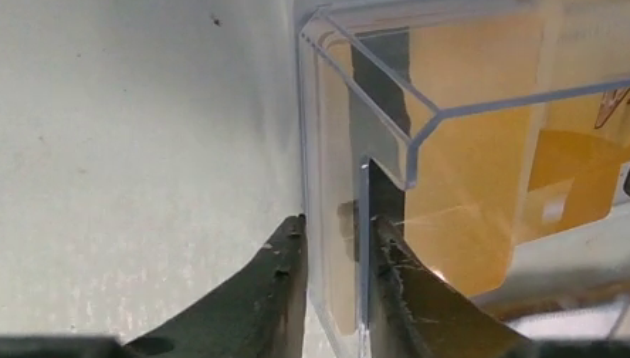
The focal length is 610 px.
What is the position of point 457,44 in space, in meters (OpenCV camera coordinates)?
(0.035, -0.033, 0.148)

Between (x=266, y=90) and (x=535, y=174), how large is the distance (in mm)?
88

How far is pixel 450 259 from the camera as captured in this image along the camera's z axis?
17.7 cm

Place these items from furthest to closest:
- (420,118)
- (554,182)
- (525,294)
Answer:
(525,294) > (554,182) > (420,118)

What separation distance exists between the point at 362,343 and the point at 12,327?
0.10 meters

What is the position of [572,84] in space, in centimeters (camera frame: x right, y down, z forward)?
(7.7, -2.8, 17.7)

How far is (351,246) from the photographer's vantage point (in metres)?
0.16

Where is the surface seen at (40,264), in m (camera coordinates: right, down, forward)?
(-0.067, 0.021, 0.153)

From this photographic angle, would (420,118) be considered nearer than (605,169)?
Yes

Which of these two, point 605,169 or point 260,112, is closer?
point 260,112

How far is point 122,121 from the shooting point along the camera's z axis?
0.462 feet

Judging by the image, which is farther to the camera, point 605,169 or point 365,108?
point 605,169

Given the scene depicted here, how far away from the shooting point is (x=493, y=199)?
6.90 inches

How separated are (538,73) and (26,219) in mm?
137

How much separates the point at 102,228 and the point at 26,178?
22 mm

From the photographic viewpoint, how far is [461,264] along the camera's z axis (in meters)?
0.18

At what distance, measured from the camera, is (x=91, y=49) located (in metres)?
0.13

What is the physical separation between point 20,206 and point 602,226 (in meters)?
0.19

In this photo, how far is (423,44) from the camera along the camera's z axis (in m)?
0.14

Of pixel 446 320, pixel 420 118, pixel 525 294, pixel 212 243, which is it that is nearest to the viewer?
pixel 446 320

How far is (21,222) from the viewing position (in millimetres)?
146

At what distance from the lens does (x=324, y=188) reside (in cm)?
16.3

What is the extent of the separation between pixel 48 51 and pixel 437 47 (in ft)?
0.28
